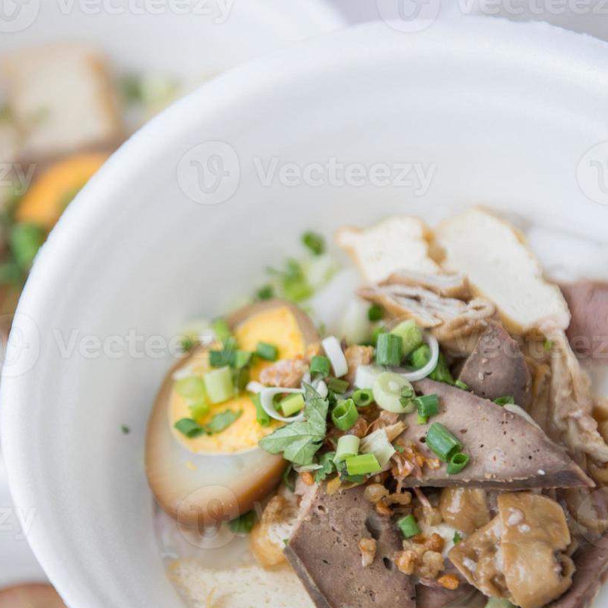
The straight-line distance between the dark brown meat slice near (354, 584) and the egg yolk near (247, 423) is forty-four millimetres.
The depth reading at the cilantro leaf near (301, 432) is two hundred forty-one millimetres.
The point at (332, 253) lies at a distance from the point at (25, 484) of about one hundred millimetres.
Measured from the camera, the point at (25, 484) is two hundred thirty-three millimetres away.
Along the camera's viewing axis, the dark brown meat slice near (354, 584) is two hundred thirty-seven millimetres out.
